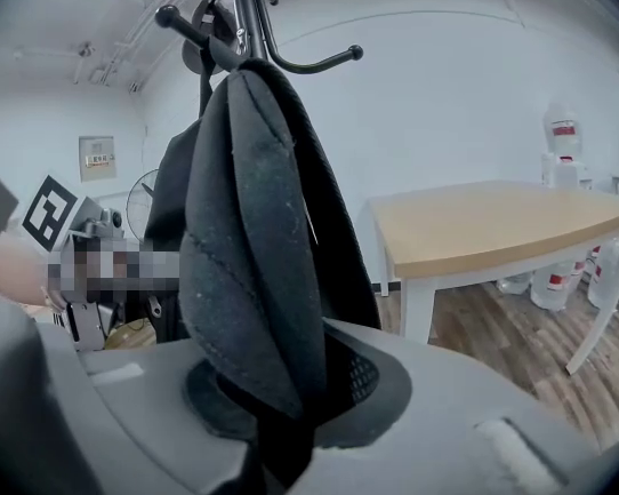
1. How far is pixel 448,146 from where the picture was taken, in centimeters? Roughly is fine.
83cm
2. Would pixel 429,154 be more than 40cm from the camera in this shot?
yes
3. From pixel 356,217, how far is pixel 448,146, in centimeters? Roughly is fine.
78cm
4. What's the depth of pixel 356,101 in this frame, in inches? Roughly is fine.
35in
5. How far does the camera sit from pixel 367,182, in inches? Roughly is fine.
42in
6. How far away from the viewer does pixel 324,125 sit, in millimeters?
995mm
